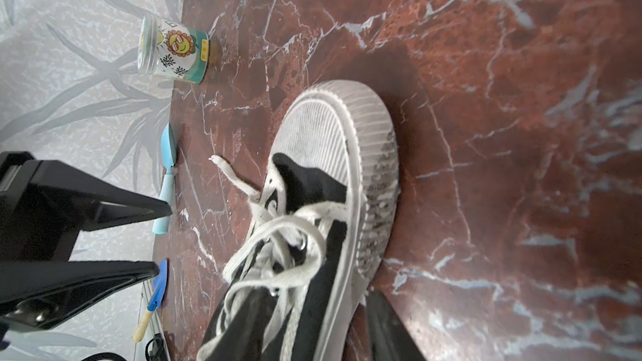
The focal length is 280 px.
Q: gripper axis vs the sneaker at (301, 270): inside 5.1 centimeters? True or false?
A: True.
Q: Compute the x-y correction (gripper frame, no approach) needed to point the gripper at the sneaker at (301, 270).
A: 0.4 centimeters left, then 3.0 centimeters down.
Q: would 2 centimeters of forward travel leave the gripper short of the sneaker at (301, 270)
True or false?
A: True.
